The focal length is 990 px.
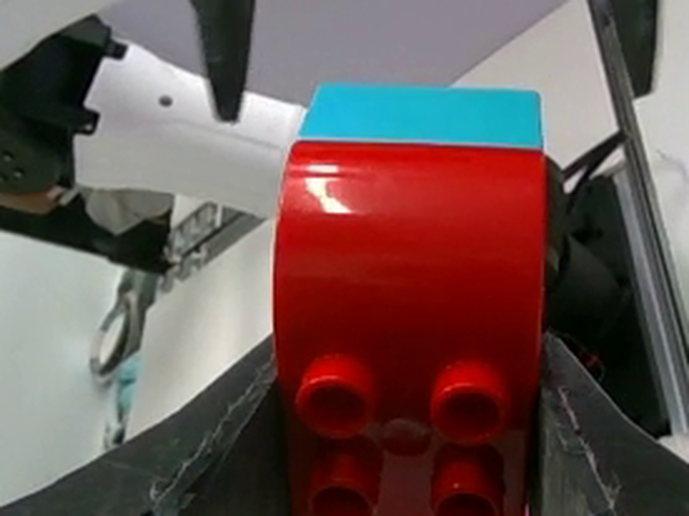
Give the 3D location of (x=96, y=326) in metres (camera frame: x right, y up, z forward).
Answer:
(-0.660, -0.183, 2.735)

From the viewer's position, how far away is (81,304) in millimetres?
2733

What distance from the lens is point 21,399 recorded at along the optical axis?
8.156 feet

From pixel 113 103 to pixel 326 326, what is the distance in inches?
15.83

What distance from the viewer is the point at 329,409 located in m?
0.122

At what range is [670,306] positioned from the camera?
1.884ft

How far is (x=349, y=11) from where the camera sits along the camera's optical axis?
806 millimetres

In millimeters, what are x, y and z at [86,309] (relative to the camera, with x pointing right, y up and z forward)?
(-687, -136, 2737)

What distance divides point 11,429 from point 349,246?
2.475 metres

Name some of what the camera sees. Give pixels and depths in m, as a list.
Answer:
- teal brick (427, 116): 0.131 m
- red brick (407, 289): 0.117 m

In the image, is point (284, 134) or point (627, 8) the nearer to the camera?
point (627, 8)

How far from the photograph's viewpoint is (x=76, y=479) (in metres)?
0.093

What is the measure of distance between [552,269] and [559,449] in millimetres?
451

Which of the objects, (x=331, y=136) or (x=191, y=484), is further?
(x=331, y=136)

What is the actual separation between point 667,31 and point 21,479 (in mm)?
2076

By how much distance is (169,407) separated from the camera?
994 mm

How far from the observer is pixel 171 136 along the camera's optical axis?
50.1 centimetres
